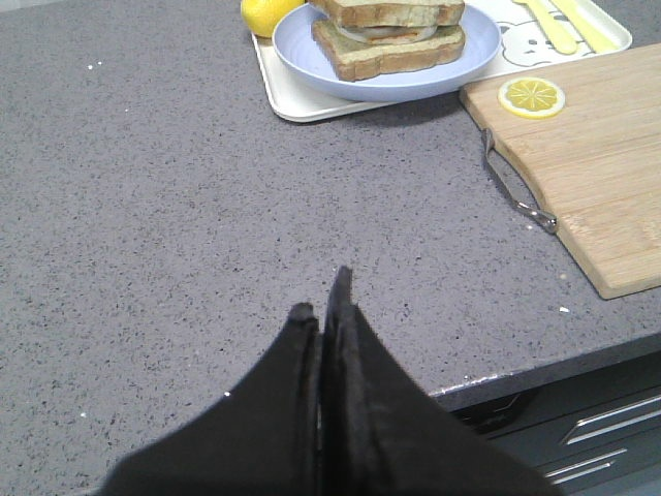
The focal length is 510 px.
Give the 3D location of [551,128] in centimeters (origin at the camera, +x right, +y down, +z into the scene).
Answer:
(18.6, -8.2, 43.2)

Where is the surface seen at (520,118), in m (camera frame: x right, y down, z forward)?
(0.164, -0.093, 0.443)

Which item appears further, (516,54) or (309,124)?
(516,54)

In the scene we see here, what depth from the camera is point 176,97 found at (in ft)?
1.726

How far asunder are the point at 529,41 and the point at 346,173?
10.60 inches

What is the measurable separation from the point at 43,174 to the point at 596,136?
481mm

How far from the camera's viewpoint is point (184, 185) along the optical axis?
17.38 inches

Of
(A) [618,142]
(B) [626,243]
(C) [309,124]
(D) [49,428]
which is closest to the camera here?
(D) [49,428]

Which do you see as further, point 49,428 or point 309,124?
point 309,124

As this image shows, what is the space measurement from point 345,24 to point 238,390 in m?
0.429

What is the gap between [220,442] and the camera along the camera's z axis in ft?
0.201

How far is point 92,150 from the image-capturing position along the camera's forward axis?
479mm

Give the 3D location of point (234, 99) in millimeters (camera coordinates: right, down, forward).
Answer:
(-98, -128, 517)

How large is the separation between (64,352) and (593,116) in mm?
452

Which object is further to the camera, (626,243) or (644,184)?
(644,184)

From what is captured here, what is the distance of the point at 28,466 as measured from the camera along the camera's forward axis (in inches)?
11.68

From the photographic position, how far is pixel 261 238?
398 millimetres

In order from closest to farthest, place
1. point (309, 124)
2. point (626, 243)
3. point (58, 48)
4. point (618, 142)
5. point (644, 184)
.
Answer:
1. point (626, 243)
2. point (644, 184)
3. point (618, 142)
4. point (309, 124)
5. point (58, 48)

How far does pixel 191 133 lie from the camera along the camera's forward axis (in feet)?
1.594

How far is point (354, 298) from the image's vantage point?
1.172 feet

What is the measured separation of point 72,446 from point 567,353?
0.307m

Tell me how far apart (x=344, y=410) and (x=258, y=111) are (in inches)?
17.86

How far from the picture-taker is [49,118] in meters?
0.516
